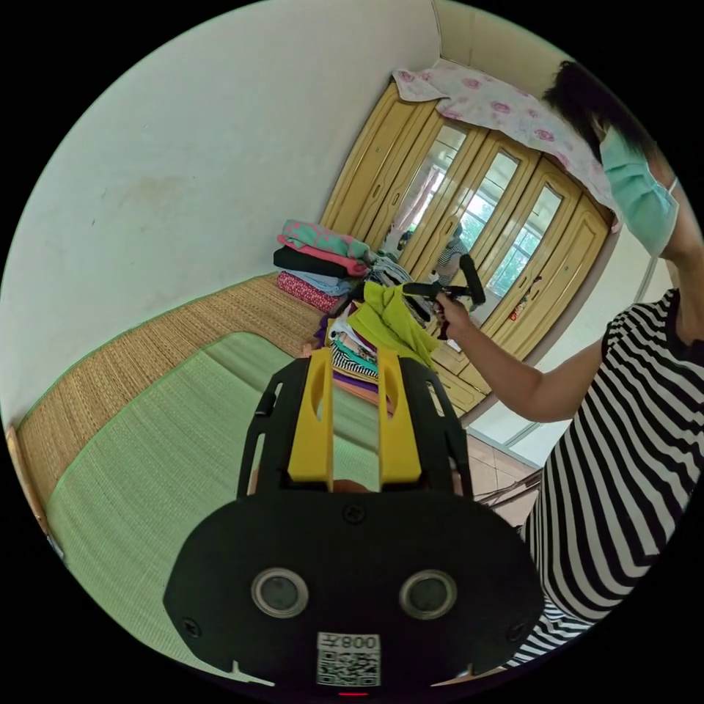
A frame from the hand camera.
- Guess how far pixel (x=410, y=533) is from the lens. Report lengths in cm.
- Approximately 4.1 centimetres.
- Pixel (x=410, y=533) to pixel (x=397, y=463), how far, in cm?
- Approximately 2.6 centimetres.
- distance camera pixel (x=397, y=463)
Report lengths in cm.
- Approximately 6.6 centimetres.
